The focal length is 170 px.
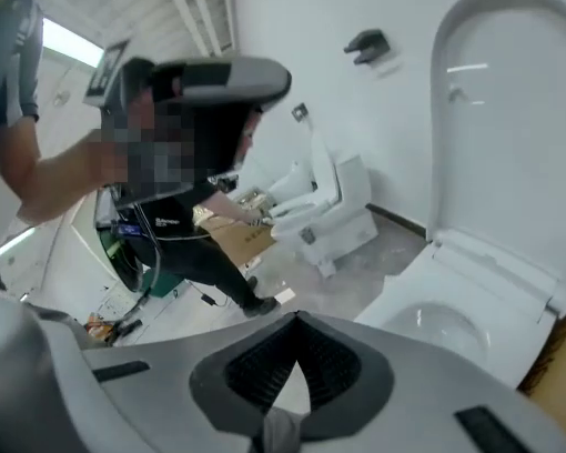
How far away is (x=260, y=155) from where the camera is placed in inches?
95.24

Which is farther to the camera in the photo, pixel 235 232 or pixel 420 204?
pixel 235 232

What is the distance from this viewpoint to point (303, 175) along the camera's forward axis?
79.58 inches

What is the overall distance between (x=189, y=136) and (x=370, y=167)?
3.907ft

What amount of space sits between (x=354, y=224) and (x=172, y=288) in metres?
2.674

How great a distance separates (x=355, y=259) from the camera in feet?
3.452

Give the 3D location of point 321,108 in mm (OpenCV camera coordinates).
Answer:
(282, -932, 1142)

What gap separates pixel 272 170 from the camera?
252.0cm

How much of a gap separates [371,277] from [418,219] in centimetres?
46.3

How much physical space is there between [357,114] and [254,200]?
137.8 cm

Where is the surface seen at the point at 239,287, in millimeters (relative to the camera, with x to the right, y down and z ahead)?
(-283, 383, 1028)

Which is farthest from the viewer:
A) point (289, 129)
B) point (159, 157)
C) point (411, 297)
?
point (289, 129)

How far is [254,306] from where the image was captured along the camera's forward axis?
1073 mm

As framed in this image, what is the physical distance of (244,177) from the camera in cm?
251.5

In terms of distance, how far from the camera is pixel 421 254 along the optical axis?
14.09 inches

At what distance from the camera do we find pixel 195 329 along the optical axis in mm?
1296

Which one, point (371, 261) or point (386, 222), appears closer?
point (371, 261)
